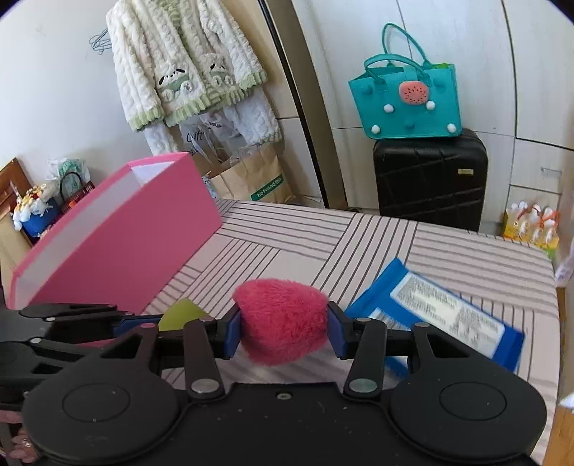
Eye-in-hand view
The fuzzy pink puff at <283, 319> is at a depth of 12.9 centimetres.
When the teal bag at <405, 100> and the blue packet at <445, 315> are compared by camera distance, the farther is the teal bag.
Along the camera's viewing axis, the hanging fleece jacket at <179, 65> is 71.8 centimetres out.
Checking the black suitcase at <431, 179> against the point at <240, 182>, the farther from the camera turns out to be the point at <240, 182>.
The distance between the lens and the pink box at <126, 240> is 24.0 centimetres.
As the crow flies, the pink box at <126, 240> to the point at <363, 259> is 23.5 centimetres.
The point at <453, 313> sits 15.5 centimetres from the camera.
The point at <498, 354> has a depth from the camera of 12.1 centimetres.
